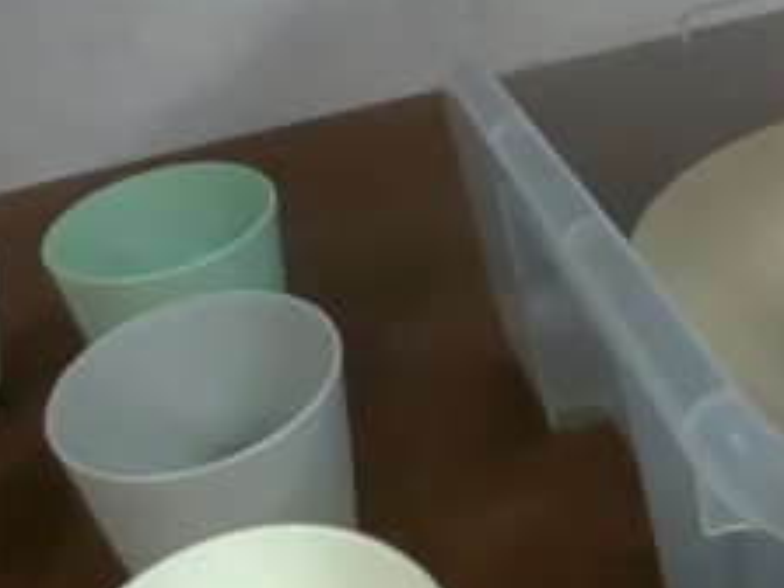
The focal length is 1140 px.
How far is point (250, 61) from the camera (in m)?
0.614
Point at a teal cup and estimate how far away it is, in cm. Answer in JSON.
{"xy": [166, 236], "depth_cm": 39.9}
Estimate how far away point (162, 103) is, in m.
0.621
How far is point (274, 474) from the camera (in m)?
0.264
